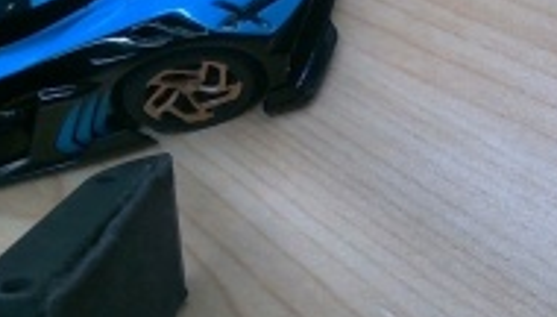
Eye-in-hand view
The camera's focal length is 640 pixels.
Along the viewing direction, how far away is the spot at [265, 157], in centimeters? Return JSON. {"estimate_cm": 11.5}
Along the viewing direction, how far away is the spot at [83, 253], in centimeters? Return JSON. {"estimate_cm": 6.7}
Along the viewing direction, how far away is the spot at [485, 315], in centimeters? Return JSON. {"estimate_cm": 9.7}
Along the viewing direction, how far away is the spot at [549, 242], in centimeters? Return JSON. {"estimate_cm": 10.1}
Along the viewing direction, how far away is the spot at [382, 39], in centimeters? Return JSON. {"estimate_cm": 12.4}
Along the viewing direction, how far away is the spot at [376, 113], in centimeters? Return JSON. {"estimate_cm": 11.6}
